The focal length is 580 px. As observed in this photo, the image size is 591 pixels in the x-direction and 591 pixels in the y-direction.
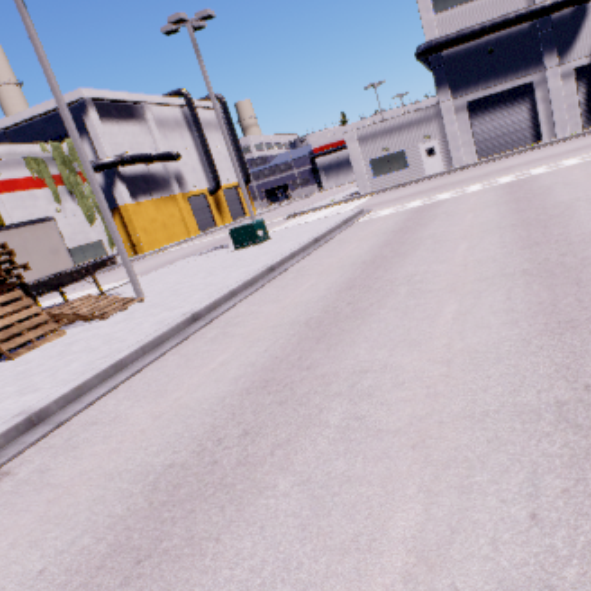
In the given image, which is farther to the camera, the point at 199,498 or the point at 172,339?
the point at 172,339

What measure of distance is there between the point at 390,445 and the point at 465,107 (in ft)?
149

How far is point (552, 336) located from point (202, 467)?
3.85 meters

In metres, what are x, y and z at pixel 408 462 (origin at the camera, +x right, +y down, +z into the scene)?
(0.89, 1.31, 4.31)

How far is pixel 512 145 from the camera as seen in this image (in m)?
45.3

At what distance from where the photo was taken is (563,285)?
297 inches

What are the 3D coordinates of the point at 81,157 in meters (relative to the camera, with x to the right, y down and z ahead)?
(-6.16, -3.93, 18.65)

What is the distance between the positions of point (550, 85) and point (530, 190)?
2899cm

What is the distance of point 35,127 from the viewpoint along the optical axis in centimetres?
6279

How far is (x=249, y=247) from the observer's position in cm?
2728

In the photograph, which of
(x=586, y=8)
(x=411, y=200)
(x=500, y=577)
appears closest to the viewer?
(x=500, y=577)

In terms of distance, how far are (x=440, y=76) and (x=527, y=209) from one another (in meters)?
33.9

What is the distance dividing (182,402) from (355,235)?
14819 mm

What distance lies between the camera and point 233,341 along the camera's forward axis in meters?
10.5

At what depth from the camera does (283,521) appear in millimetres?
4078

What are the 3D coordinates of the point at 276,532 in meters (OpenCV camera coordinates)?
(-0.12, 1.69, 3.97)

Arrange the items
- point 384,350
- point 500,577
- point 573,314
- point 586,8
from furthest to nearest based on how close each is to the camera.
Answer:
point 586,8
point 384,350
point 573,314
point 500,577

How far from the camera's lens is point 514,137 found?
45096 millimetres

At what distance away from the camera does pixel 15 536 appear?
536 centimetres

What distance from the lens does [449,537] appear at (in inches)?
129

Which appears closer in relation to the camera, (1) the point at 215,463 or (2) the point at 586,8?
(1) the point at 215,463

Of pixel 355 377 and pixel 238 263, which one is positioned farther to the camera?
pixel 238 263

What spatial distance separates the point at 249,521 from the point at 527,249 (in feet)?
26.7
